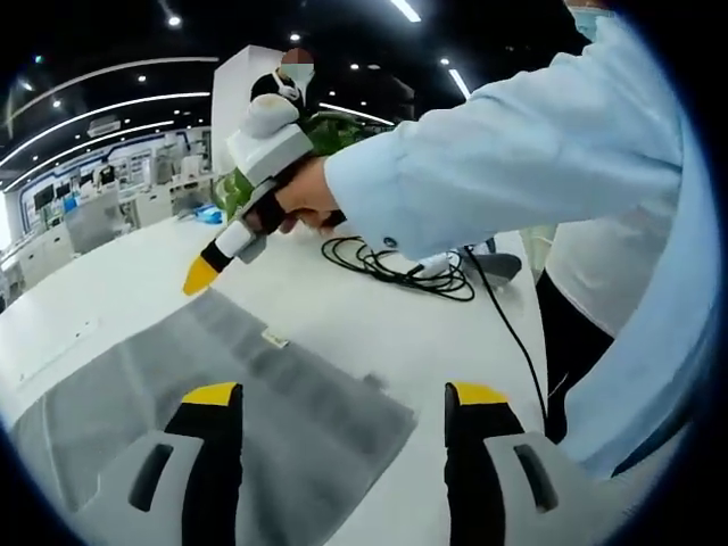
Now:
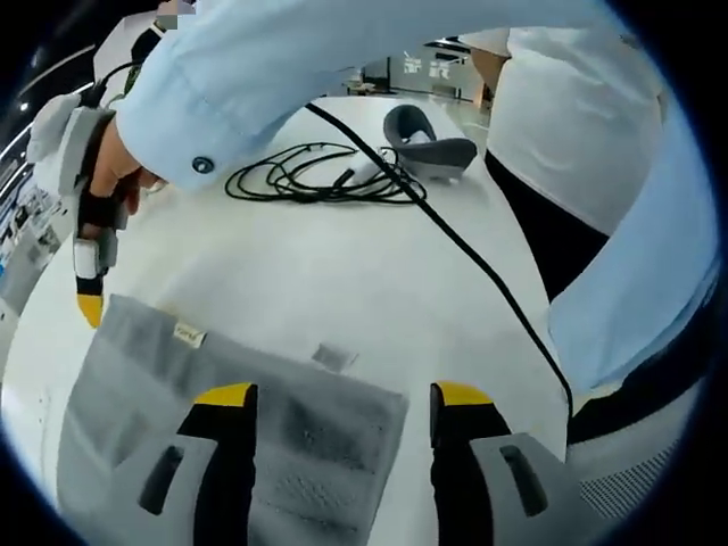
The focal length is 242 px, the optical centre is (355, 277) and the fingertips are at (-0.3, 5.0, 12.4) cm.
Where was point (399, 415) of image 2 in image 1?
[410, 426]
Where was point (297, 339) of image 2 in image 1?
[357, 364]
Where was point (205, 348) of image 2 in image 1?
[286, 350]
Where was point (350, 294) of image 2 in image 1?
[402, 348]
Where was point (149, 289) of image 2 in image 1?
[250, 299]
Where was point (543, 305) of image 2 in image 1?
[544, 391]
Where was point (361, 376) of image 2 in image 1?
[393, 396]
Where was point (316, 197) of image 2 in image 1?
[392, 279]
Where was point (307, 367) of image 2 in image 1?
[359, 383]
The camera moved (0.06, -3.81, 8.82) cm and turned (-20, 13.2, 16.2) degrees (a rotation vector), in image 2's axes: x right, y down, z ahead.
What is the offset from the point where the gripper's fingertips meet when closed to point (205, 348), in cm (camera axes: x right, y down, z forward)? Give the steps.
Match in image 1: (286, 350)
Lens distortion: too large to triangulate
Depth ≈ 16.6 cm
Right of the camera ≈ -12.4 cm
Down from the camera ≈ 5.9 cm
From the fingertips = (right, down, depth) − fingertips = (-12.4, 5.9, 16.6) − (-0.3, 5.0, 12.4) = (-12.1, 0.9, 4.2) cm
If I closed now, would that point be between the fingertips? no
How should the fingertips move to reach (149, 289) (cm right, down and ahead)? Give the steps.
Match in image 1: (250, 299)
Lens distortion: large, but it has little effect on this depth
With the camera's turn undone = (250, 299) rotated by (20, -13.2, -16.2) degrees = (174, 253)
Shift in y = 253 − 289 = -36 px
Pixels from centre = 253 − 277 = -24 px
Depth = (focal length × move down − pixels from centre × move ahead) / shift = (242 × (-3.81) − (-24) × 8.82) / (-36) = (-922.02 − (-211.68)) / (-36) = -710.34 / (-36) = 19.7 cm
Right of the camera ≈ -23.0 cm
Down from the camera ≈ 1.4 cm
From the fingertips = (right, down, depth) − fingertips = (-23.0, 1.4, 19.7) − (-0.3, 5.0, 12.4) = (-22.7, -3.6, 7.3) cm
If I closed now, would that point be between the fingertips? no
